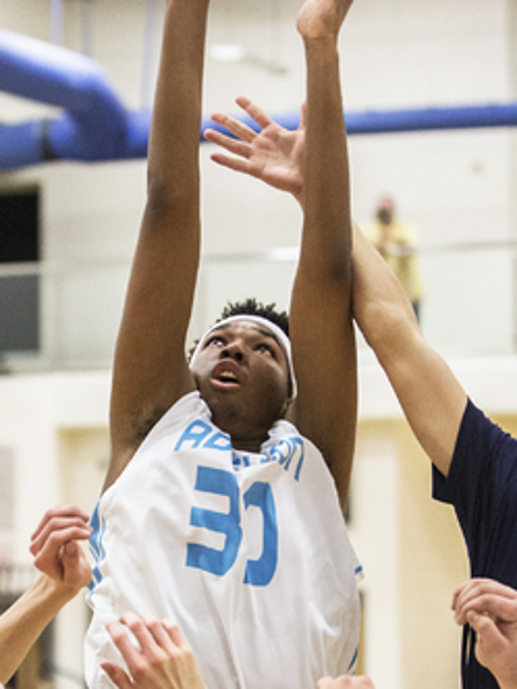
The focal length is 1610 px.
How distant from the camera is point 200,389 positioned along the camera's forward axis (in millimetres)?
3150

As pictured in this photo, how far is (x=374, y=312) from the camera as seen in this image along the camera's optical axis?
316cm

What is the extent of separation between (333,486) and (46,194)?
14161mm

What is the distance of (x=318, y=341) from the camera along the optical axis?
3.11 meters

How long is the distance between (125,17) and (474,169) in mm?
4202

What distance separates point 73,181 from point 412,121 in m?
4.34

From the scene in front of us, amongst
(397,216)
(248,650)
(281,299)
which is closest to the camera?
(248,650)

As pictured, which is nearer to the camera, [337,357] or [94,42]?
[337,357]

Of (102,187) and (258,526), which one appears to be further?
(102,187)

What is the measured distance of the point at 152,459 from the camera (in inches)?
116

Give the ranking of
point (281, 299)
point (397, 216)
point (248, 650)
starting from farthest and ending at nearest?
point (397, 216)
point (281, 299)
point (248, 650)

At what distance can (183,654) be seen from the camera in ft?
7.47

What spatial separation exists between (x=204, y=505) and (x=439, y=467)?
1.83 ft

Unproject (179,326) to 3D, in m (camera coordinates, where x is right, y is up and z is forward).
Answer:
(-0.15, 0.03, 3.07)

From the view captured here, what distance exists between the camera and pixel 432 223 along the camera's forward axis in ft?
51.6

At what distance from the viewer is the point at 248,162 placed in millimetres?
3327

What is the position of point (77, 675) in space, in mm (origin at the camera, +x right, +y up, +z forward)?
(-1533, -2811, 13745)

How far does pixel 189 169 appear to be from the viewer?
3.06 meters

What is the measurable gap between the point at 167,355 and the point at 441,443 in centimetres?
57

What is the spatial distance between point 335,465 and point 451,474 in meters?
0.23

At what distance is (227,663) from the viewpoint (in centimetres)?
280

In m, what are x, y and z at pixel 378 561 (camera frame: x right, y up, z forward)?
(0.97, -1.75, 13.00)

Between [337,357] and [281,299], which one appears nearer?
[337,357]
